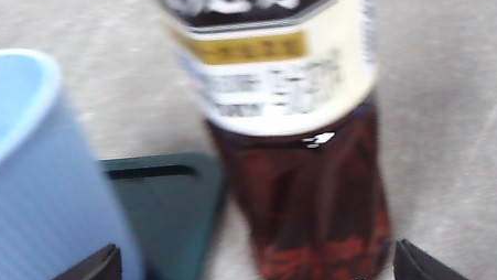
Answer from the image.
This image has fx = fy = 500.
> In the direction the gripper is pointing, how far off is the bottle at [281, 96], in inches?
The axial distance from the jaws to the bottle at [281, 96] is 1in.
